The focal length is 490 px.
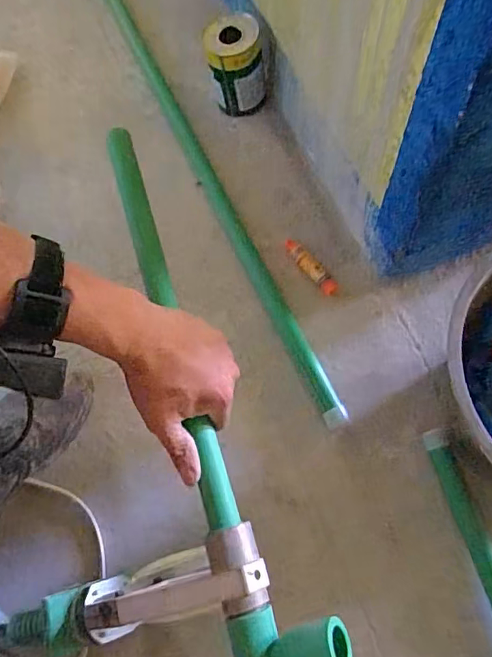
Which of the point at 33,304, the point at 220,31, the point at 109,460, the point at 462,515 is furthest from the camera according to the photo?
the point at 220,31

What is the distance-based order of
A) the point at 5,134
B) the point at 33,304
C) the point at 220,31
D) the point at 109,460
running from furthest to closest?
1. the point at 5,134
2. the point at 220,31
3. the point at 109,460
4. the point at 33,304

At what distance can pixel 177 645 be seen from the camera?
0.518 m

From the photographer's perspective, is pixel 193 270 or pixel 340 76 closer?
pixel 340 76

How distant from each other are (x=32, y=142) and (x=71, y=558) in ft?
1.994

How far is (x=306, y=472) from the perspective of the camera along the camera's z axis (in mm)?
590

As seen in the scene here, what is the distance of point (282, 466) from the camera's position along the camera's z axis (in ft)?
1.949

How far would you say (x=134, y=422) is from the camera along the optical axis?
613mm

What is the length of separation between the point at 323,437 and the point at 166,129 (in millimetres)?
531

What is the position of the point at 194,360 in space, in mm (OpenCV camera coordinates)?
(-40, 25, 384)

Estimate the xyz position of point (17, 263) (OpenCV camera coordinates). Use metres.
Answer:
(-0.147, -0.041, 0.319)

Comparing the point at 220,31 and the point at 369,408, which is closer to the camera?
the point at 369,408

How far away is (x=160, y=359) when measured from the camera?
1.210 ft

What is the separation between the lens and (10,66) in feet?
2.634

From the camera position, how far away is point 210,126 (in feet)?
2.539

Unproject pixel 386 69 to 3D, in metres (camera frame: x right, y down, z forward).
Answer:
(0.127, -0.235, 0.454)

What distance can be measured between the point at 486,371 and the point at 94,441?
0.458m

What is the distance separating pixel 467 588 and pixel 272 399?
28.9 centimetres

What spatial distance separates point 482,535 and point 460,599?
6.9 cm

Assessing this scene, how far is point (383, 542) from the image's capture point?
1.802ft

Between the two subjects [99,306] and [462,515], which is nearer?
[99,306]

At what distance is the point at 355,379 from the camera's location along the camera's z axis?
2.033 ft

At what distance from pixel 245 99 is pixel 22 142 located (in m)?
0.348
